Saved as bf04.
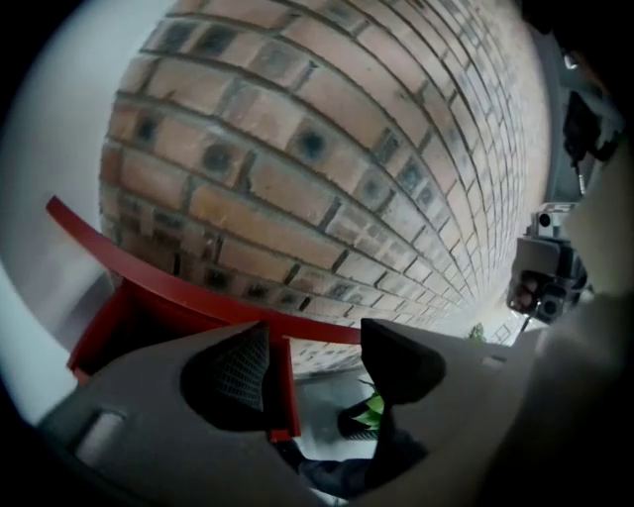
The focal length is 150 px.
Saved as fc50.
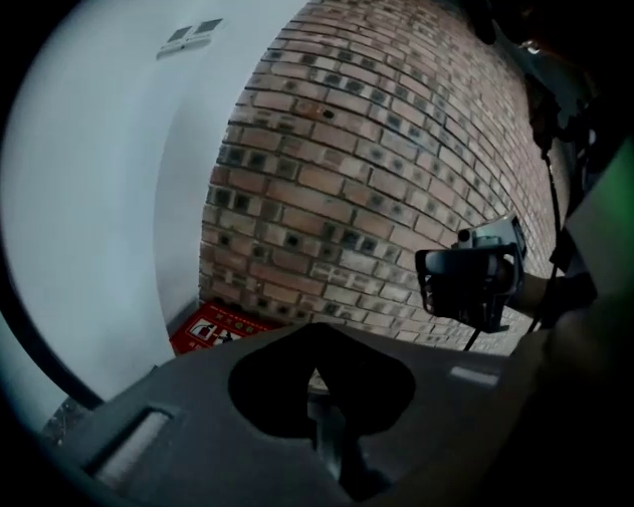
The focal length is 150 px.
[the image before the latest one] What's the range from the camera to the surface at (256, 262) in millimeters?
220
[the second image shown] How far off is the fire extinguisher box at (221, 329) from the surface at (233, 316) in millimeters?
60
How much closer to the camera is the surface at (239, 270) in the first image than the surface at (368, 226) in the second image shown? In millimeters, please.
191
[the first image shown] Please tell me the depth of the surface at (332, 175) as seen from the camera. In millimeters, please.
178
